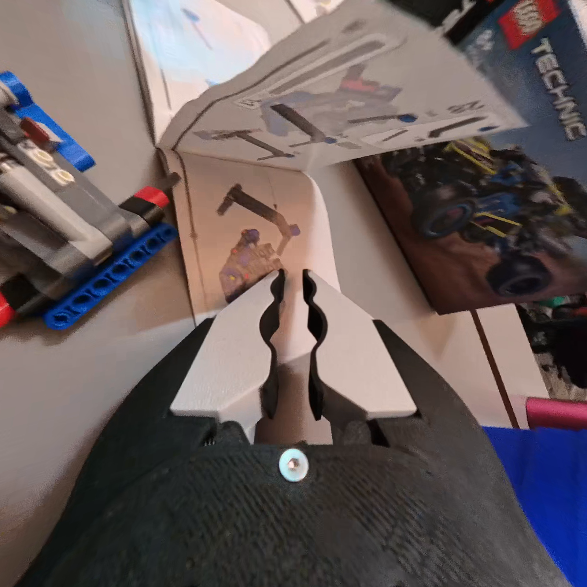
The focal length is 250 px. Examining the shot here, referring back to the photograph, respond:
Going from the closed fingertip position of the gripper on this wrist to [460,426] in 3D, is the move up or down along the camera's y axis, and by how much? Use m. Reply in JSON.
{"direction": "down", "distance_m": 0.047}

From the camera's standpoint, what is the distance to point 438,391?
0.224 feet

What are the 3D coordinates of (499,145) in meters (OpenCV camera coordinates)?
(0.139, -0.100, 0.167)

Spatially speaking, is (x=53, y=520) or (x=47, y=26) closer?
(x=53, y=520)

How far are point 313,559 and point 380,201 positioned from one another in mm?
252

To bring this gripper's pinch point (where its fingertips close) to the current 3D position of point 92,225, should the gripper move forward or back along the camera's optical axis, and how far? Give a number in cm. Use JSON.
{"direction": "back", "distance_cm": 7.5}

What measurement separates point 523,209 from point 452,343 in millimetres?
145

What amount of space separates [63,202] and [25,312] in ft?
0.122

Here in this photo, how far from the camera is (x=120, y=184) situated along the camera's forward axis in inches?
4.70

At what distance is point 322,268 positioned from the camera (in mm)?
180

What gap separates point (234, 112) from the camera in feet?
0.343

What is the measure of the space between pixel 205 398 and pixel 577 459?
0.253 m

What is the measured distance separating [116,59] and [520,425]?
512 mm

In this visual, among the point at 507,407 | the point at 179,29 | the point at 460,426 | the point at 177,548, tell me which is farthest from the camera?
the point at 507,407

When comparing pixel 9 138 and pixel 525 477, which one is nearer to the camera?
pixel 9 138

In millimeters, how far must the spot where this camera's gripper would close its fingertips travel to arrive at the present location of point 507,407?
340

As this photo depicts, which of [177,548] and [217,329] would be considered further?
[217,329]

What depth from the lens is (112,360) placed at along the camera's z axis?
0.102 meters

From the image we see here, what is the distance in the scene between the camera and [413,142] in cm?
12.3

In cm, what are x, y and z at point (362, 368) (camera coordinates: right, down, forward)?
(2.1, 2.3, 7.5)

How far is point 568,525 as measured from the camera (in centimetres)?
13.7

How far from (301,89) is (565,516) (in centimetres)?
25.8

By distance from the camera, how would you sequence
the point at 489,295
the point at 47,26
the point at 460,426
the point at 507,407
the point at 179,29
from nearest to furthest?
the point at 460,426
the point at 47,26
the point at 179,29
the point at 489,295
the point at 507,407

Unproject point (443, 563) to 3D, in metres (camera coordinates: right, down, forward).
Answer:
(0.023, 0.042, 0.038)

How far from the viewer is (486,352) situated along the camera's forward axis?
0.307m

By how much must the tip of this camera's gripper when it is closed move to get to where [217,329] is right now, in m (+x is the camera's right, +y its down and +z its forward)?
(-0.028, 0.027, -0.064)

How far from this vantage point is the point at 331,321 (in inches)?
3.67
